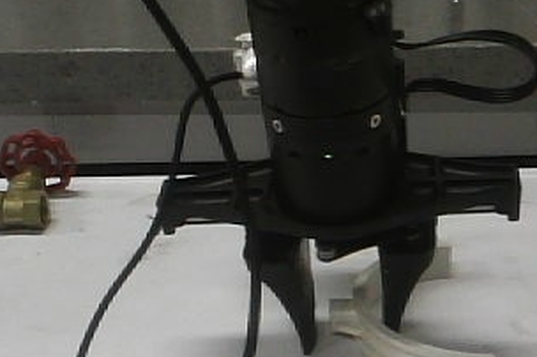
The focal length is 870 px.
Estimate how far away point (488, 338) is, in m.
0.44
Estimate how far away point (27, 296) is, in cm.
49.5
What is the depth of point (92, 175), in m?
0.66
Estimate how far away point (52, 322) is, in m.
0.47
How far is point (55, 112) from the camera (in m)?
0.64
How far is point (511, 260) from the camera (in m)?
0.52
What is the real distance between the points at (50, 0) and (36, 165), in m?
0.76
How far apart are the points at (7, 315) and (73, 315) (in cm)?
3.6
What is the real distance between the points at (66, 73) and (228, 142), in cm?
12.6
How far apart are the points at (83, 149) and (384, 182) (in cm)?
35.8
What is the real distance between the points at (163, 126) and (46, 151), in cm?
9.1
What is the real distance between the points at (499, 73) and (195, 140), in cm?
23.0
